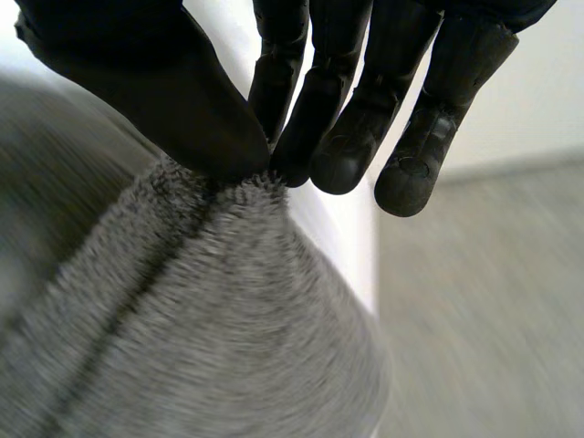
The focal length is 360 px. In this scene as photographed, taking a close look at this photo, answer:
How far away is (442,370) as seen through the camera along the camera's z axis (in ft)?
2.052

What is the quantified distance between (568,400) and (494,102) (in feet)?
1.683

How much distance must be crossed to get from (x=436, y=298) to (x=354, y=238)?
20.9 cm

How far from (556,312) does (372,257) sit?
334 millimetres

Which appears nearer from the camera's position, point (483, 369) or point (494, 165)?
point (483, 369)

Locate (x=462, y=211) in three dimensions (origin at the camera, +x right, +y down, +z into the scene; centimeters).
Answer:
(38.5, -1.1, 79.6)

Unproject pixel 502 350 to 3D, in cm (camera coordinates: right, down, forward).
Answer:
(36.2, 22.9, 60.4)

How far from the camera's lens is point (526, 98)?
2.171ft

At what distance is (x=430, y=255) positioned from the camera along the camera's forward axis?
0.766 m

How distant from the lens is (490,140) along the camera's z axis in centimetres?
75.0

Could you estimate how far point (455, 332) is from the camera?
652mm

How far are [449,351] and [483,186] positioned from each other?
0.386 m

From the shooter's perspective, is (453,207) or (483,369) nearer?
(483,369)

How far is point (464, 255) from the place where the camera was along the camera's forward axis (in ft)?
2.408

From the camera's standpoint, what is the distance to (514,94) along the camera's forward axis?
66.0 centimetres

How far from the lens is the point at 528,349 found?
589 millimetres

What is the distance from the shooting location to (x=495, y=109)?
691 mm

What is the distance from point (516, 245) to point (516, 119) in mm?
249

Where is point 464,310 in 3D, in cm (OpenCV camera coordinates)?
(32.8, 17.7, 66.9)

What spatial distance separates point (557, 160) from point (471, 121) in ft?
0.735
